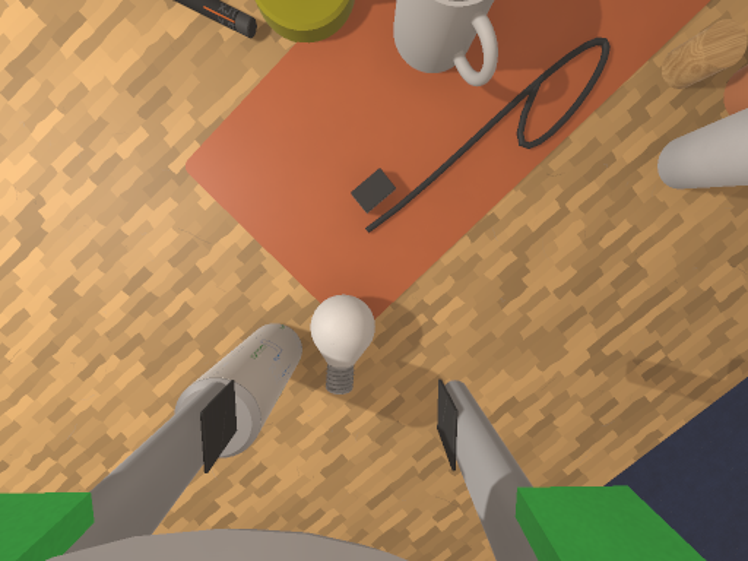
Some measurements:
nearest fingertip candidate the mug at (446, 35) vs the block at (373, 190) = block
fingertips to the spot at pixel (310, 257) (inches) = 9
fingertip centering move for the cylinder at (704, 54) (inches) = right: 11; up: 8
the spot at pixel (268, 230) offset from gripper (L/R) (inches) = left: 3
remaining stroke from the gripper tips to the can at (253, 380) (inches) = 4
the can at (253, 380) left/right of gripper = left
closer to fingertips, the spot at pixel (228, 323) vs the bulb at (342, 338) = bulb at (342, 338)
